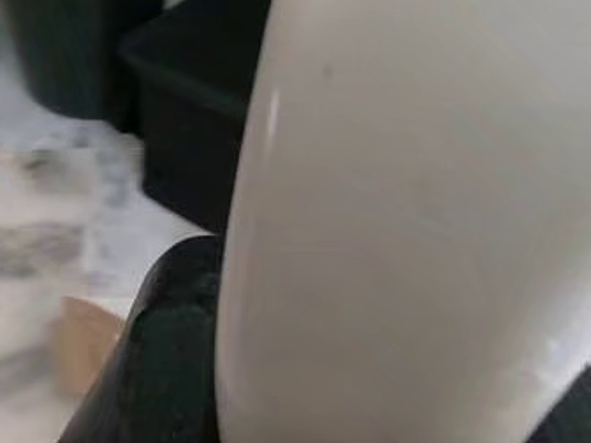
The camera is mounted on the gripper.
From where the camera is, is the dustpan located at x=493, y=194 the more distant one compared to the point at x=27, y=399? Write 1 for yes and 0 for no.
0
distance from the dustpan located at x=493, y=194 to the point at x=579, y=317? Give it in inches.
0.7
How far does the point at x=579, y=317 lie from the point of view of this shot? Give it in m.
0.077
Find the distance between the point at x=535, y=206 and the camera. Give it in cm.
6.9
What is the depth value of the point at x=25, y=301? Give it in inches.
34.5
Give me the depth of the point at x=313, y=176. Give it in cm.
7.5
